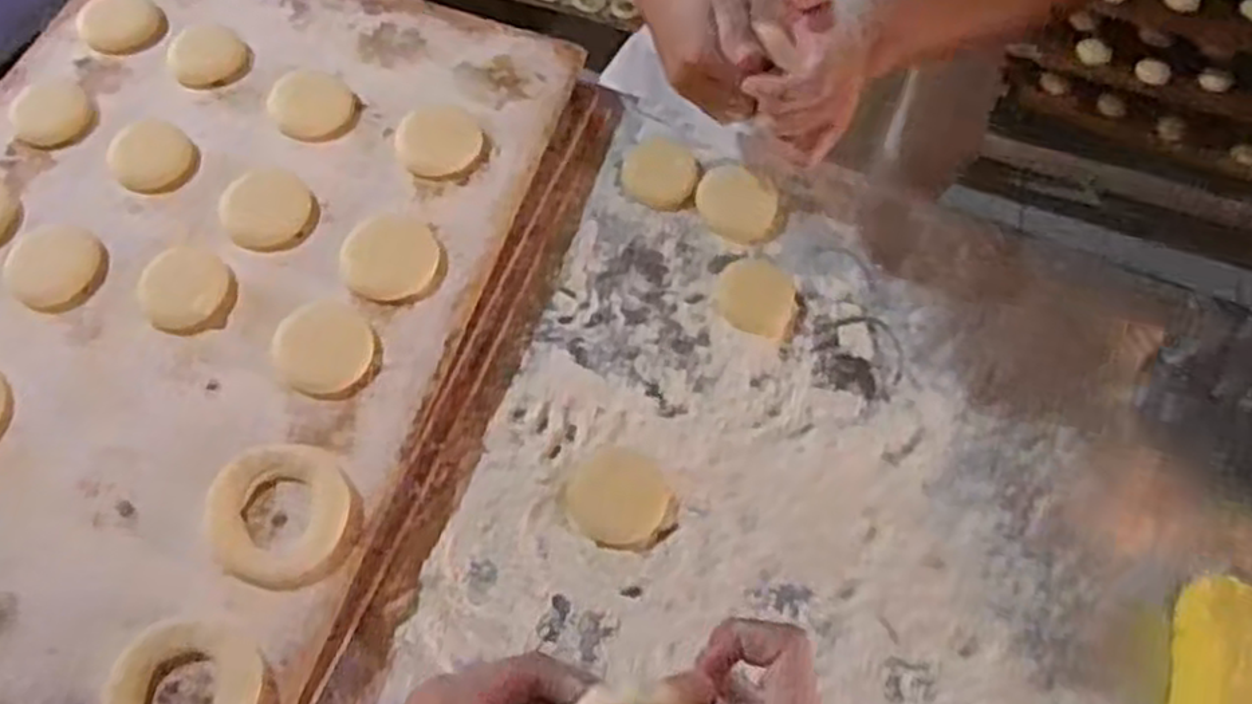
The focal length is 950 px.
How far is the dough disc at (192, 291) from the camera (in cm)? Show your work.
Opposite edges: (137, 290), (236, 290)
True span ≈ 6.8 cm
Span in pixels = 236 − 137 = 99 px
Depth = focal length × true span ÷ span in pixels = 950 × 6.8 ÷ 99 = 65.3 cm
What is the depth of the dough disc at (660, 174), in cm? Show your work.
Opposite edges: (619, 173), (700, 173)
True span ≈ 6.5 cm
Span in pixels = 700 − 619 = 81 px
Depth = focal length × true span ÷ span in pixels = 950 × 6.5 ÷ 81 = 76.2 cm
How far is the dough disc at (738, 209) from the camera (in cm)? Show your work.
Opposite edges: (694, 204), (780, 204)
True span ≈ 6.8 cm
Span in pixels = 780 − 694 = 86 px
Depth = focal length × true span ÷ span in pixels = 950 × 6.8 ÷ 86 = 75.1 cm
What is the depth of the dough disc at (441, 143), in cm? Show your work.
Opposite edges: (393, 143), (487, 143)
True span ≈ 7.2 cm
Span in pixels = 487 − 393 = 94 px
Depth = focal length × true span ÷ span in pixels = 950 × 7.2 ÷ 94 = 72.8 cm
